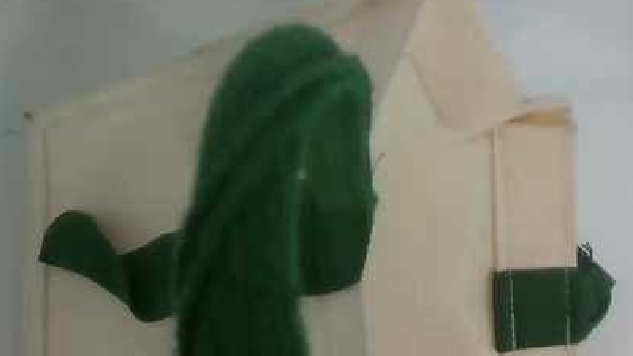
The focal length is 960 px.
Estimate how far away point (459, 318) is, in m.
0.451
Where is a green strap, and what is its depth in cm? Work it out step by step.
Pixel: (551, 306)
Edges: (549, 269), (558, 346)
Apparent size = sqrt((558 - 549)^2 + (346 - 269)^2) = 78 px
Actual size ≈ 3.7 cm
Depth = focal length * actual size / apparent size = 960 * 3.7 / 78 = 45.5 cm
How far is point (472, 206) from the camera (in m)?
0.466
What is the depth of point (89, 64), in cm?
52.9
